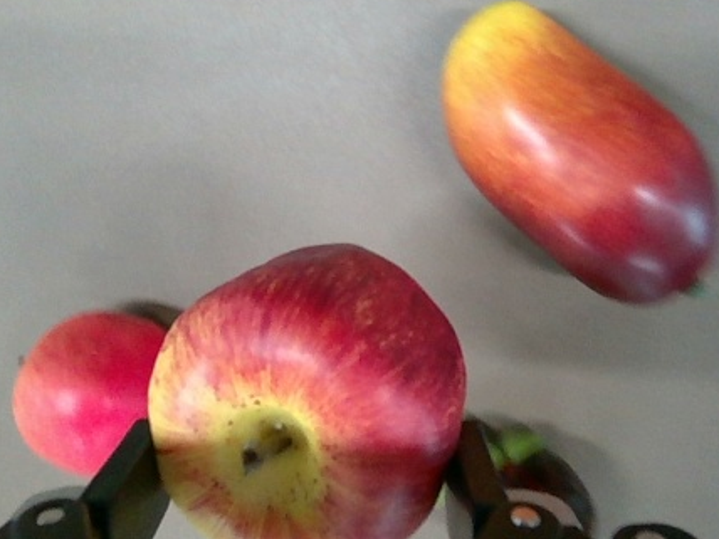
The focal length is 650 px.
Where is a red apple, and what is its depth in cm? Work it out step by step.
Location: (84, 375)
Opposite edges: (64, 469), (101, 310)
Apparent size = sqrt((101 - 64)^2 + (469 - 310)^2) = 163 px
Physical size: about 7.4 cm
Depth = focal length * physical size / apparent size = 650 * 7.4 / 163 = 29.5 cm
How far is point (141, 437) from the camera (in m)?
0.14
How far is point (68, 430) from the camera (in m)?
0.29
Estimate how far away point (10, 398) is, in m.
0.38
